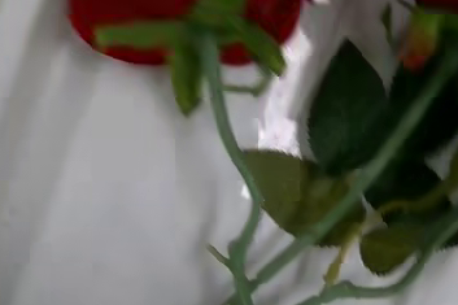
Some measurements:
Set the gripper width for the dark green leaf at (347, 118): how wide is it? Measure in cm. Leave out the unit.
3.1
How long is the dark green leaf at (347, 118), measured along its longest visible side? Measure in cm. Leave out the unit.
4.4
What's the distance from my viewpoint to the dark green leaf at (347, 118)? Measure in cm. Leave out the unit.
20.6
